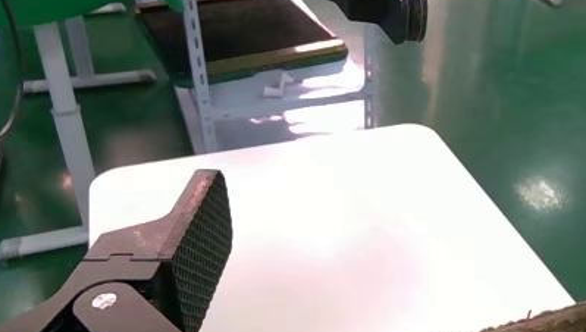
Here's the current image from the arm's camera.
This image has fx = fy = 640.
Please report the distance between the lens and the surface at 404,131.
approx. 110.8 cm
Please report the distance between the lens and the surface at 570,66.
approx. 256.9 cm
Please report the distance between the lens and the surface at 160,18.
approx. 222.6 cm
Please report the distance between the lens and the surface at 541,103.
approx. 235.5 cm
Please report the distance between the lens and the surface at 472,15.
approx. 306.4 cm
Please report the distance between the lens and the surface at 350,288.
approx. 82.0 cm
